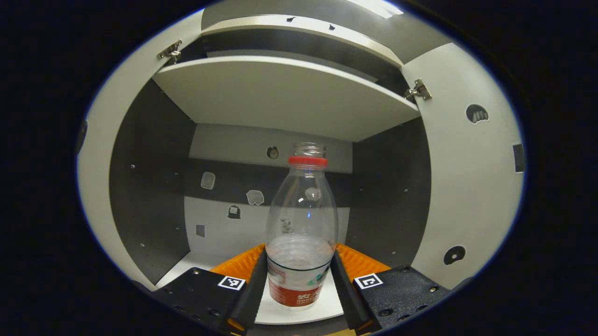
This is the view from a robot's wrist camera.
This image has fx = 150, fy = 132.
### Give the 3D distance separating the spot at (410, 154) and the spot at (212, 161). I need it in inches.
approx. 18.4 in

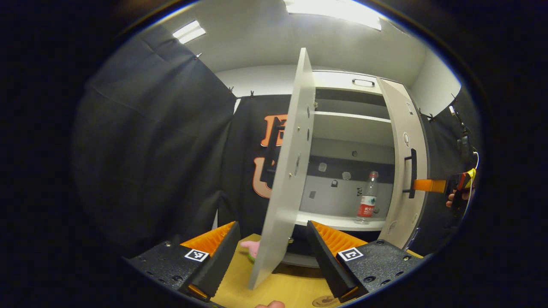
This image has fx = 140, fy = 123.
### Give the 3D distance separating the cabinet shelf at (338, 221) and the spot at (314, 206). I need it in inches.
approx. 8.3 in

